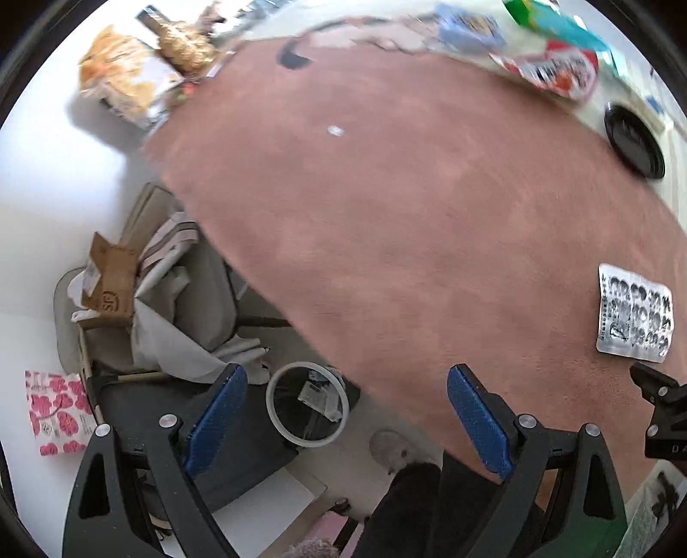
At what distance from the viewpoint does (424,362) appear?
161 millimetres

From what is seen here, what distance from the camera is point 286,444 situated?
0.827m

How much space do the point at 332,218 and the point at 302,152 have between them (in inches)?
3.18

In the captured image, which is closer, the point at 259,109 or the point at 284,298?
the point at 284,298

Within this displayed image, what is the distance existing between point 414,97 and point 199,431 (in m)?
0.275

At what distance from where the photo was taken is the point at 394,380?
0.544 feet

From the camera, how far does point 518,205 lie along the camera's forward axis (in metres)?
0.152

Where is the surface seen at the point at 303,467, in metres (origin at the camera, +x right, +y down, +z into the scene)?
(-0.171, 0.720, 0.890)

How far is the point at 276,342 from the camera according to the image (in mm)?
1014

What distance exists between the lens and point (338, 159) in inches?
8.02

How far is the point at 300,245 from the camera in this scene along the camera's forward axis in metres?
0.202

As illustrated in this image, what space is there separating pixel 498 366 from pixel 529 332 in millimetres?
31

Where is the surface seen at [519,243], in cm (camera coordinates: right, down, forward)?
(11.7, -3.1, 15.0)

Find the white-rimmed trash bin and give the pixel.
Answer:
(307, 406)

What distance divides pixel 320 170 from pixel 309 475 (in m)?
1.089

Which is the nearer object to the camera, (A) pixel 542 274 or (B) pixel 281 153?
(A) pixel 542 274

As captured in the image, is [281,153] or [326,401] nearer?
[281,153]

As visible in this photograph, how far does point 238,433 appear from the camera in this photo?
69.9 cm
